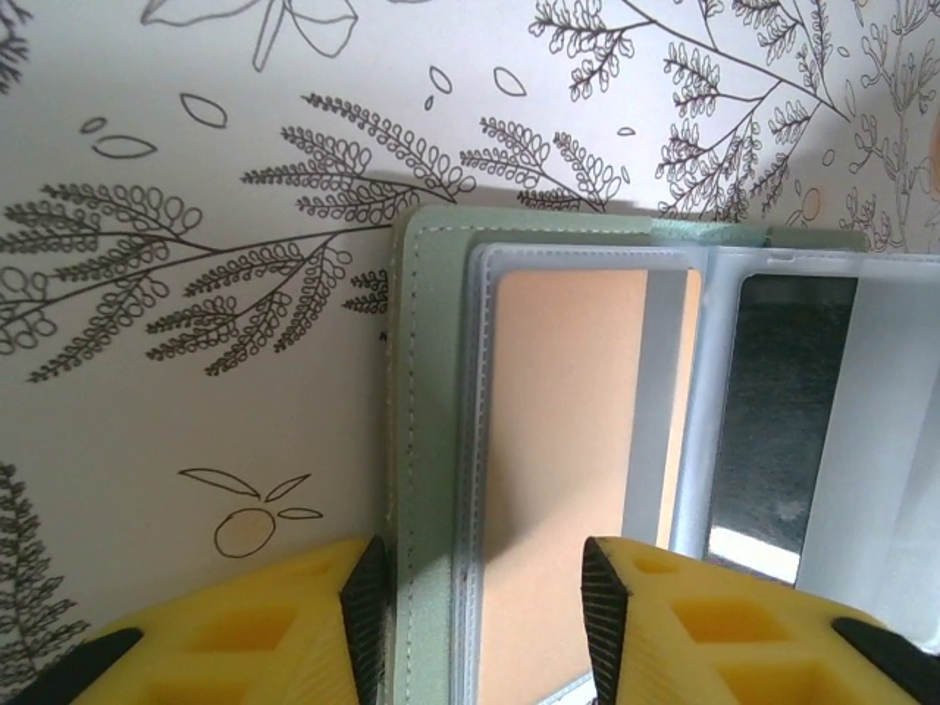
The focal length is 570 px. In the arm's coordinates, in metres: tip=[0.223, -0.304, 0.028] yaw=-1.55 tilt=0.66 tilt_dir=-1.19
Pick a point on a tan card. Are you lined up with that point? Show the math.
Tan card: at (564, 472)
Going straight down, the gripper lands at: (471, 551)
Error right in the picture ≈ 0.021 m
Error up in the picture ≈ 0.009 m
Picture right, in the arm's axes = (cos(yaw), sin(yaw)) = (cos(-1.55), sin(-1.55)) = (0.021, -1.000)
Picture up, in the arm's axes = (-sin(yaw), cos(yaw)) = (1.000, 0.021)
Move = error right × picture right + error up × picture up = 0.021 × (0.021, -1.000) + 0.009 × (1.000, 0.021) = (0.009, -0.021) m
Target = tip + move = (0.223, -0.304) + (0.009, -0.021) = (0.232, -0.325) m
Distance to move = √(0.009² + (-0.021)²) = 0.023 m
Lined up (within 0.02 m)? 0.023 ≥ 0.02, so no
